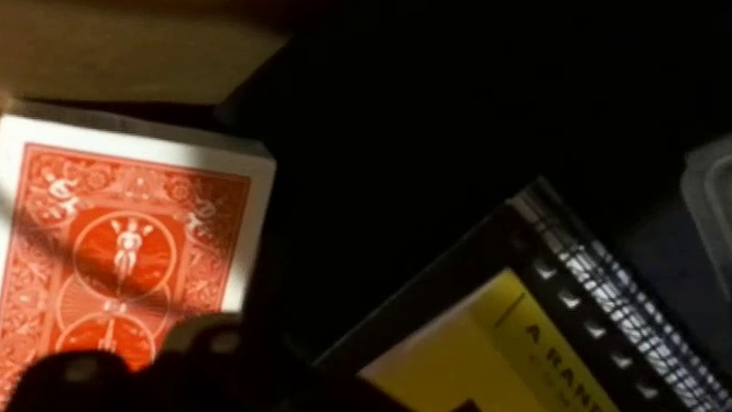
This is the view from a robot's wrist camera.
### Report the depth value at the spot at pixel 707,225. Measure in centimeters. Use a full sentence.
The camera sees the spot at pixel 707,225 at a depth of 18.0 centimetres.

### How distant is the spot at pixel 130,355 from the spot at pixel 32,114 (centimeters)? Use a full sentence.
The real-world distance between the spot at pixel 32,114 and the spot at pixel 130,355 is approximately 6.5 centimetres.

### Which is nearer to us in this shot, the spot at pixel 523,401 or the spot at pixel 32,114? Use a full sentence.
Between the spot at pixel 523,401 and the spot at pixel 32,114, the one more in the foreground is the spot at pixel 523,401.

